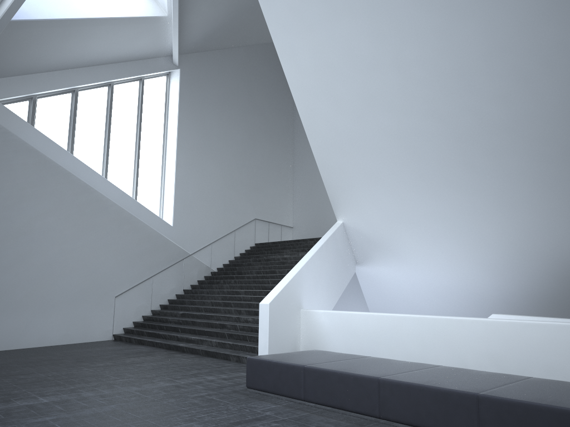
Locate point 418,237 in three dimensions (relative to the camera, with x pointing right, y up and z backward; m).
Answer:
(3.68, -0.67, -13.63)

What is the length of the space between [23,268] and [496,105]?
11.6 m

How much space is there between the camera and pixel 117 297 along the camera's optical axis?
49.3 feet

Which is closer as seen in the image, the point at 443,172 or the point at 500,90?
the point at 500,90

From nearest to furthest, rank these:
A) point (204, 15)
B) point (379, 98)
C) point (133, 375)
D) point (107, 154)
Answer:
point (133, 375) < point (379, 98) < point (107, 154) < point (204, 15)

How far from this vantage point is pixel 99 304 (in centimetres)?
1444

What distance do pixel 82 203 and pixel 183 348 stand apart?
17.6ft

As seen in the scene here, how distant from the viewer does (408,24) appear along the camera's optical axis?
29.2 feet

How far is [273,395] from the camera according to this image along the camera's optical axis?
6.70 meters

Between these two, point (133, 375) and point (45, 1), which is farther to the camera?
point (45, 1)

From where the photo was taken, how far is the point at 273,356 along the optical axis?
23.8 feet

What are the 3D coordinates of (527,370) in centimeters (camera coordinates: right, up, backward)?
(390, -253, -794)

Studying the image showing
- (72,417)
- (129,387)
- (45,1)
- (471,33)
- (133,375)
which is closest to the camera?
(72,417)

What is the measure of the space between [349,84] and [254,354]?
625cm

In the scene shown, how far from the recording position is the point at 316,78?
453 inches

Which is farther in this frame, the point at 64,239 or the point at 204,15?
the point at 204,15

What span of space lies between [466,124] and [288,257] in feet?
29.8

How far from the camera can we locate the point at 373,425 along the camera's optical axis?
553 cm

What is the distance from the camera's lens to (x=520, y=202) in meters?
10.3

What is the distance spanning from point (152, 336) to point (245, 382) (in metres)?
6.48

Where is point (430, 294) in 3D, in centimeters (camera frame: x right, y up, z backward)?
(457, -256, -1551)

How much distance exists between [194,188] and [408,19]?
449 inches

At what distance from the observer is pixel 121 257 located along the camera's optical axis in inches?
601
